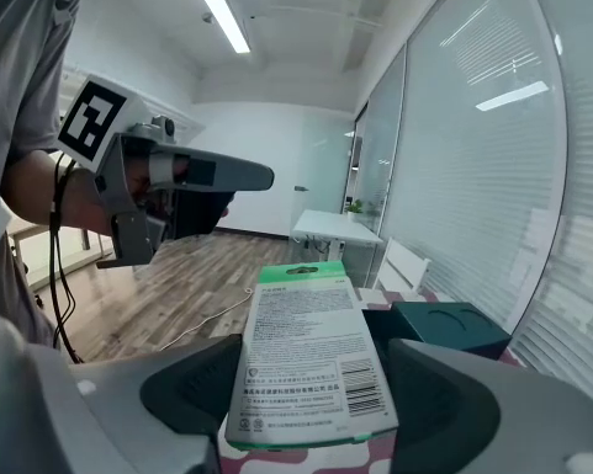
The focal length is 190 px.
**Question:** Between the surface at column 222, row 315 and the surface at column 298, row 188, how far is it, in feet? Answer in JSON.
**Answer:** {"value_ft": 7.7}

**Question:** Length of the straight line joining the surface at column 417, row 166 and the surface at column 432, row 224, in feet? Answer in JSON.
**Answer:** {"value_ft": 1.2}

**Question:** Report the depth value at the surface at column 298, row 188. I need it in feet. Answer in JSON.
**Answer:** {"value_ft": 10.3}

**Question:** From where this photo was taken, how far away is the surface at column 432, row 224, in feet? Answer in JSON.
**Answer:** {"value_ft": 2.3}

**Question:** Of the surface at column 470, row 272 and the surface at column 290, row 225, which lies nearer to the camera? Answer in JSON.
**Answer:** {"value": "surface at column 470, row 272"}

